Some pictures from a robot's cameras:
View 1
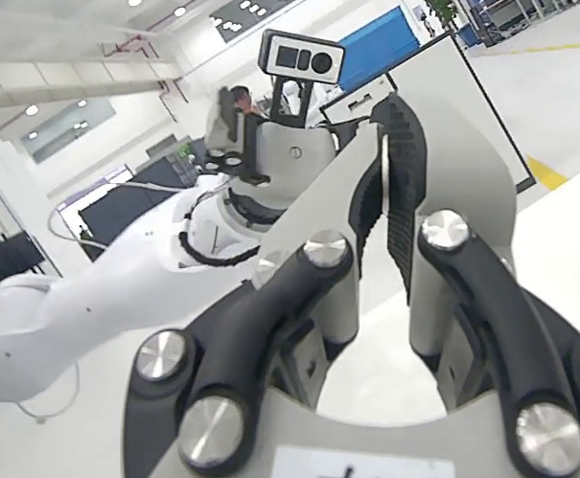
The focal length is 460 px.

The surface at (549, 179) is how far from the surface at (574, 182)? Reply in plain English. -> My estimate is 1.99 m.
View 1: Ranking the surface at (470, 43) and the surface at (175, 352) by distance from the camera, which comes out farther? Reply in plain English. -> The surface at (470, 43), by depth.
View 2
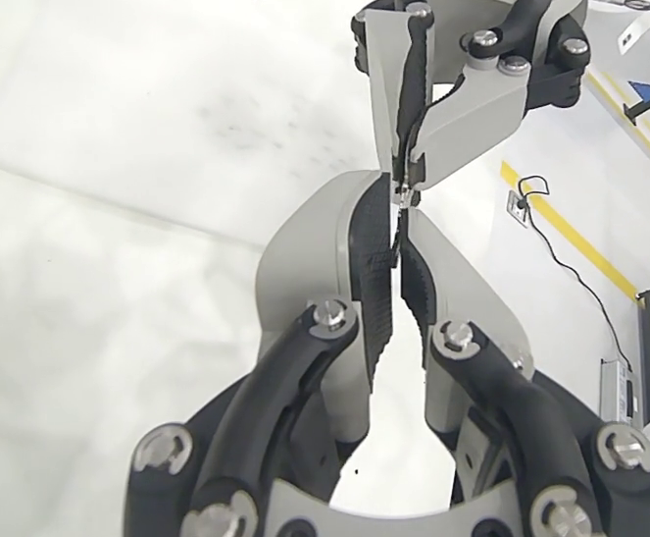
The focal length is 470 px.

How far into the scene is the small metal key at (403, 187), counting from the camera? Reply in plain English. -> 0.13 m, roughly.
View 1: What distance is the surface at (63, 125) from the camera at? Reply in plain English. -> That's 6.26 m.
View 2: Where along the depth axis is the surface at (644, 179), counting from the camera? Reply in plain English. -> The camera is 2.81 m from the surface at (644, 179).
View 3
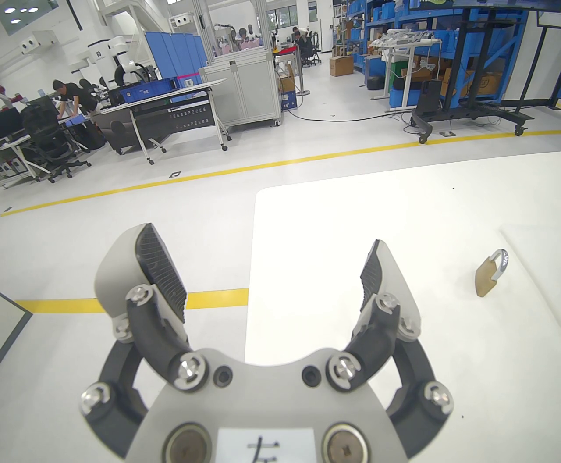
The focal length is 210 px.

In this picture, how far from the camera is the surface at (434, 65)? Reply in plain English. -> It's 2.24 m away.
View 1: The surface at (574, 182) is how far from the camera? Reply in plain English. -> Maybe 0.51 m.
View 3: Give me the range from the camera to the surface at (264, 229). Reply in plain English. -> 0.41 m or so.
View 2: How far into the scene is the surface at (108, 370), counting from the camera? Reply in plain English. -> Roughly 0.23 m.
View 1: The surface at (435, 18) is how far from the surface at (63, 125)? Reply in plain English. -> Around 5.27 m, point to point.
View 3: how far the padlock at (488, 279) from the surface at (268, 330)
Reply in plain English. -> Straight line: 0.29 m.
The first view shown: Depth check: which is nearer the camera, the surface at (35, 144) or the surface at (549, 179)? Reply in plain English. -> The closer one is the surface at (549, 179).
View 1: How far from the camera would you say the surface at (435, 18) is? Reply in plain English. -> The camera is 5.65 m from the surface at (435, 18).
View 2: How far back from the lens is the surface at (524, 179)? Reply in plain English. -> I'd estimate 1.97 m.
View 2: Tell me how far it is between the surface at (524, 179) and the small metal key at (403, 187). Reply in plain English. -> Looks like 2.07 m.
